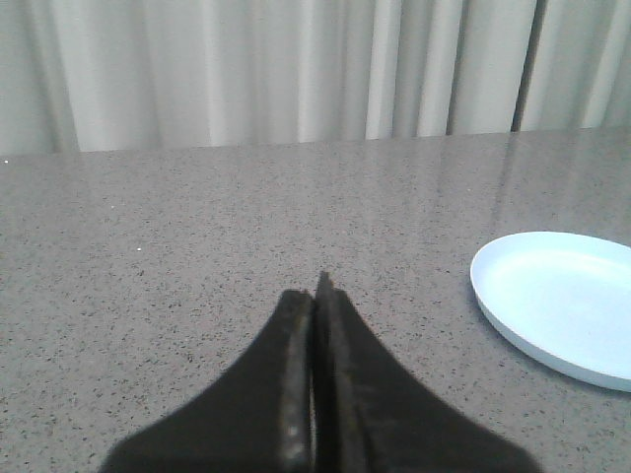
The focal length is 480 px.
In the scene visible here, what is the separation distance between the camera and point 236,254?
0.45 metres

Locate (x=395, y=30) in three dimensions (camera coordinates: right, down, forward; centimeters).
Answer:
(11.2, -26.1, 68.6)

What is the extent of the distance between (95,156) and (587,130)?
2.475 feet

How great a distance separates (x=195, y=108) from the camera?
69.6 cm

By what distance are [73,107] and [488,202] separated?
1.835 feet

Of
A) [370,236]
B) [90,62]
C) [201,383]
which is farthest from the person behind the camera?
[90,62]

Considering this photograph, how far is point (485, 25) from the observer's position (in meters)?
0.73

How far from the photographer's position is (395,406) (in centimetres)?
6.8

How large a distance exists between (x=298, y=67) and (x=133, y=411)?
52.3 centimetres

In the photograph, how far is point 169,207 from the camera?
0.54 meters

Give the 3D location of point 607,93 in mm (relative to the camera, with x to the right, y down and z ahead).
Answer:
(477, -199, 797)

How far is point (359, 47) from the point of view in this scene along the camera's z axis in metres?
0.70

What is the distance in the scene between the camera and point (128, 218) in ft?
1.68

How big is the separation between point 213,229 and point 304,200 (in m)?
0.11

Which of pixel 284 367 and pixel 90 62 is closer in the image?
pixel 284 367

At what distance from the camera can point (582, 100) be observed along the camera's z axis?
2.660 ft

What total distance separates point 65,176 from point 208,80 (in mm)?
225

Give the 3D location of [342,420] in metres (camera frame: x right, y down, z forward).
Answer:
(0.004, 0.031, 0.073)

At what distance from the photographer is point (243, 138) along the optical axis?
72.8 cm

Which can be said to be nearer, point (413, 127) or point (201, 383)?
point (201, 383)

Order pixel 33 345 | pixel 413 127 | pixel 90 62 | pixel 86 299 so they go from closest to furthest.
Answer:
pixel 33 345, pixel 86 299, pixel 90 62, pixel 413 127

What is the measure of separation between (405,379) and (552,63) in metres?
0.82

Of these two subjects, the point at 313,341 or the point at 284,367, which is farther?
the point at 313,341
